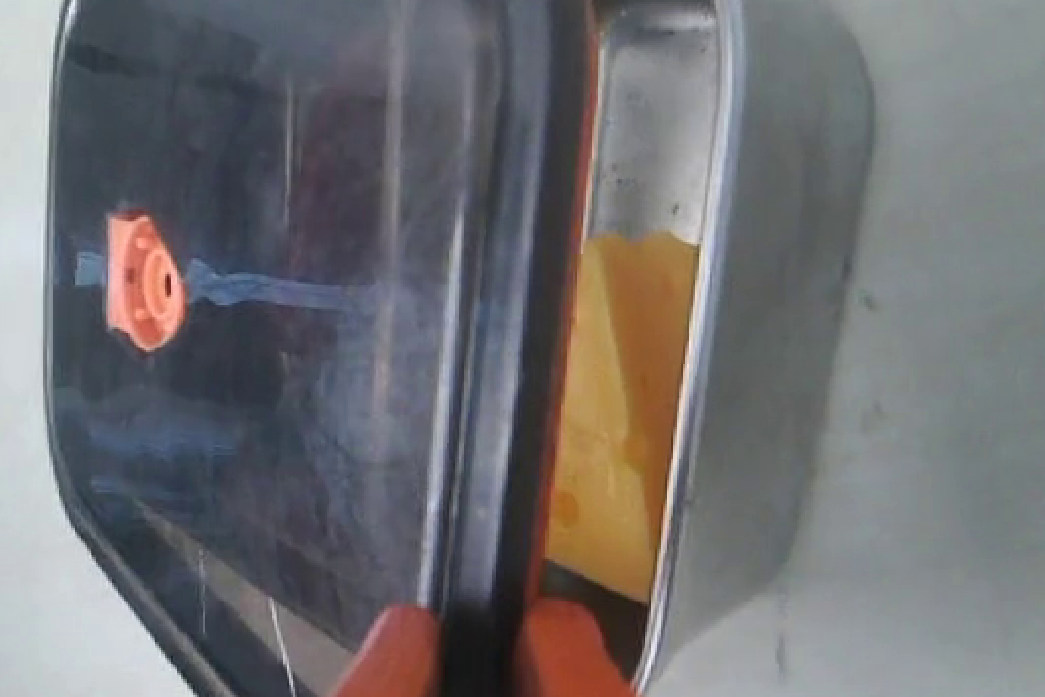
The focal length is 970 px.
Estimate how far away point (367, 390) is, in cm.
14.7
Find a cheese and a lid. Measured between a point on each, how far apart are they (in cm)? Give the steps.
Cheese: at (634, 292), depth ≈ 17.9 cm
Lid: at (355, 312), depth ≈ 14.9 cm
Difference in the image plane ≈ 4.8 cm
Depth difference = 17.9 − 14.9 = 3.0 cm
Total distance = √(difference in the image plane² + depth difference²) = √(4.8² + 3.0²) = 5.7 cm
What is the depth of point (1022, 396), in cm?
16.4
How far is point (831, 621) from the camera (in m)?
0.20
